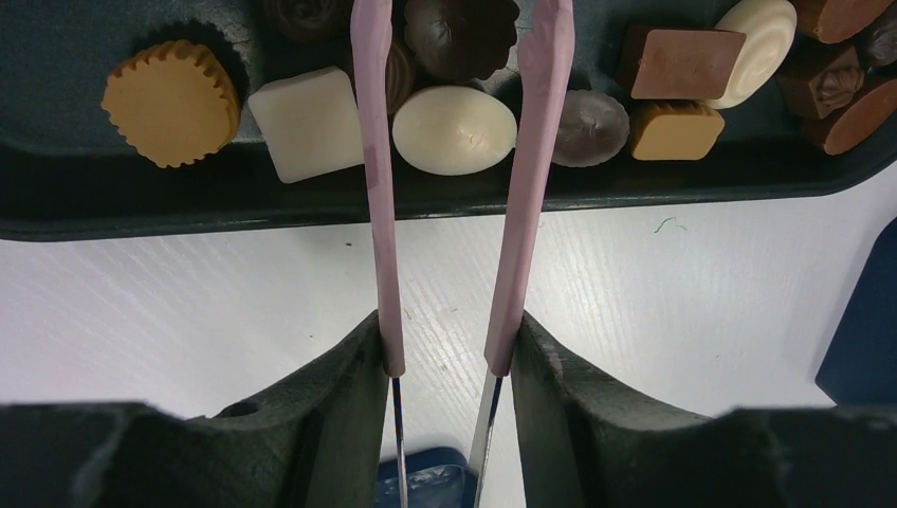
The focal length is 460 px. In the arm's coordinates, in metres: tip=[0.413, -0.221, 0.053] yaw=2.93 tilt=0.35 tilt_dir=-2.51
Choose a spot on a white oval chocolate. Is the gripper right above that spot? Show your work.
White oval chocolate: at (453, 122)
Going straight down, the gripper lands at: (425, 244)
Error right in the image ≈ 0.006 m
Error up in the image ≈ 0.056 m
Image right, in the arm's axes = (cos(yaw), sin(yaw)) = (cos(2.93), sin(2.93)) = (-0.978, 0.210)
Image up, in the arm's axes = (-sin(yaw), cos(yaw)) = (-0.210, -0.978)
Move = error right * image right + error up * image up = 0.006 * (-0.978, 0.210) + 0.056 * (-0.210, -0.978) = (-0.018, -0.054) m
New position = tip + move = (0.413, -0.221) + (-0.018, -0.054) = (0.395, -0.275) m
Distance to move = sqrt((-0.018)^2 + (-0.054)^2) = 0.057 m
Lined up (within 0.02 m)? 0.057 >= 0.02, so no
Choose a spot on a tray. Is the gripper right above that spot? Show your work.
Tray: at (83, 191)
Going straight down, the gripper lands at: (425, 244)
Error right in the image ≈ -0.098 m
Error up in the image ≈ 0.045 m
Image right, in the arm's axes = (cos(yaw), sin(yaw)) = (cos(2.93), sin(2.93)) = (-0.978, 0.210)
Image up, in the arm's axes = (-sin(yaw), cos(yaw)) = (-0.210, -0.978)
Move = error right * image right + error up * image up = -0.098 * (-0.978, 0.210) + 0.045 * (-0.210, -0.978) = (0.086, -0.065) m
New position = tip + move = (0.413, -0.221) + (0.086, -0.065) = (0.499, -0.286) m
Distance to move = sqrt(0.086^2 + (-0.065)^2) = 0.108 m
Lined up (within 0.02 m)? 0.108 >= 0.02, so no
